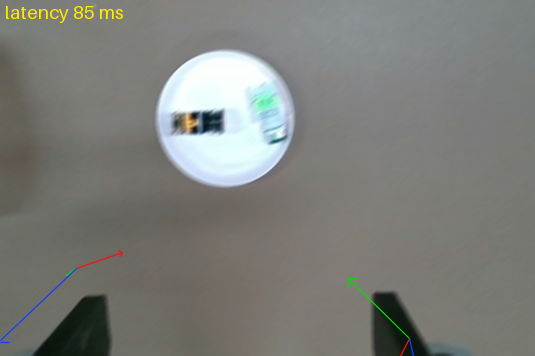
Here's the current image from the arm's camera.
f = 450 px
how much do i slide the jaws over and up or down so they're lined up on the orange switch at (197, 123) left by 7.9 cm and up by 3.0 cm
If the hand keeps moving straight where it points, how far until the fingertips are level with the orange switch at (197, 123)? 43.5 cm
